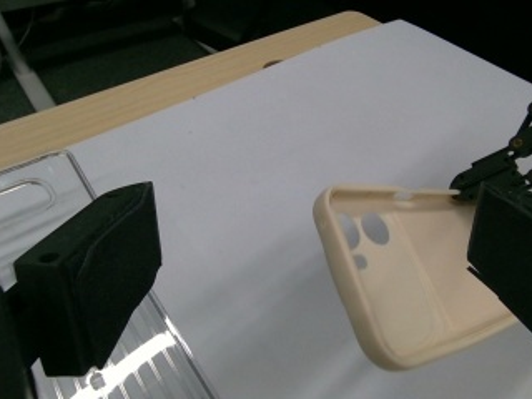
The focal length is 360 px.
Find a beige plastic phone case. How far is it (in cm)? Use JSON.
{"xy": [423, 311], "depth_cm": 17.0}
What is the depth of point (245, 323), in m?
0.250
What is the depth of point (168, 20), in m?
1.818
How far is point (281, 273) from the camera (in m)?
0.278
